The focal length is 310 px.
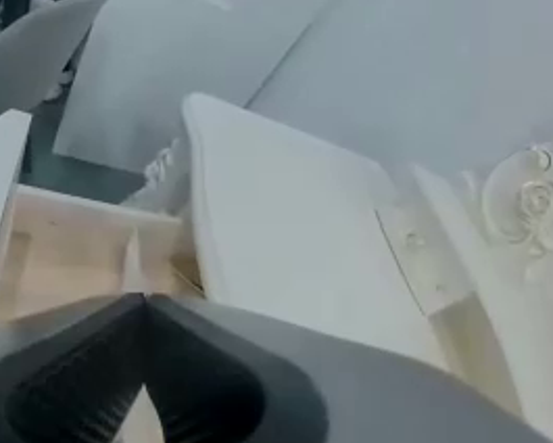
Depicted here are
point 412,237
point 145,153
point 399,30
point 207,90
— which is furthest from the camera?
point 145,153

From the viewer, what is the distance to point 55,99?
3.453 ft

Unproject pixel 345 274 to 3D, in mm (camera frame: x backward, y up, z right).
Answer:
(-374, -58, 76)

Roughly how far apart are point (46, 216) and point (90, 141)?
896mm

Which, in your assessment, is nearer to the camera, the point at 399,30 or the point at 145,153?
the point at 399,30

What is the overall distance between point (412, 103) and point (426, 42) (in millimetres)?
136

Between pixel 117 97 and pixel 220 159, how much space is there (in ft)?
2.48

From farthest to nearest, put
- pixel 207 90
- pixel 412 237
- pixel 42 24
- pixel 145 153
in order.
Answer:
pixel 145 153
pixel 207 90
pixel 412 237
pixel 42 24

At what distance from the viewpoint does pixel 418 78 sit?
64.5 centimetres

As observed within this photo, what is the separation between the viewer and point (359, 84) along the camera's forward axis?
753mm

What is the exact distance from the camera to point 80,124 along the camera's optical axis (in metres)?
0.90

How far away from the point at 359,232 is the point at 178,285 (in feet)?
0.80

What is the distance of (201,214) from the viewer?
0.28m

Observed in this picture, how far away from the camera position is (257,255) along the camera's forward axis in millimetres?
293

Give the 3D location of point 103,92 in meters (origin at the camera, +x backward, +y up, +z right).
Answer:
(-0.825, 0.394, -0.526)

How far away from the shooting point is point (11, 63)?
27.0 centimetres

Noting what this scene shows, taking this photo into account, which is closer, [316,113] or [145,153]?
[316,113]

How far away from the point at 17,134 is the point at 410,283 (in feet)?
1.63

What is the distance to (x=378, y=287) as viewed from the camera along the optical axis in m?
0.41

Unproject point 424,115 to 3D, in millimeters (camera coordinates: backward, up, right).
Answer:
(-633, 191, 305)

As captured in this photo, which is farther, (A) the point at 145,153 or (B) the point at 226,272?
(A) the point at 145,153

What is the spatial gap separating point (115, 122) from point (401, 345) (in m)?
1.00

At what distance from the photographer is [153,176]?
0.45 meters
